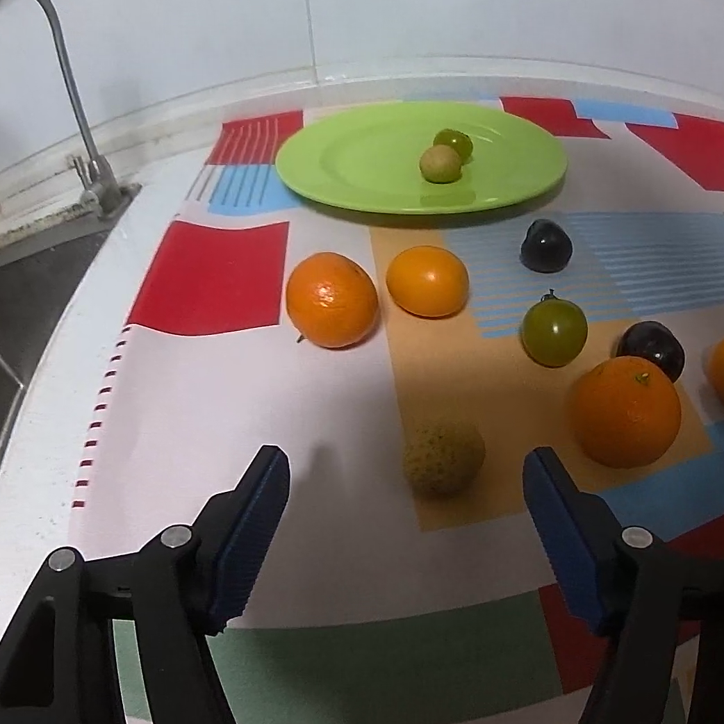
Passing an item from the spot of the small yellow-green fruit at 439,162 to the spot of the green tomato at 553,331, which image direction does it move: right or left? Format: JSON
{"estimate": "right"}

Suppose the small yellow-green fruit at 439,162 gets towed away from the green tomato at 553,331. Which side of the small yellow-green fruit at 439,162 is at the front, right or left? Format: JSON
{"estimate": "left"}

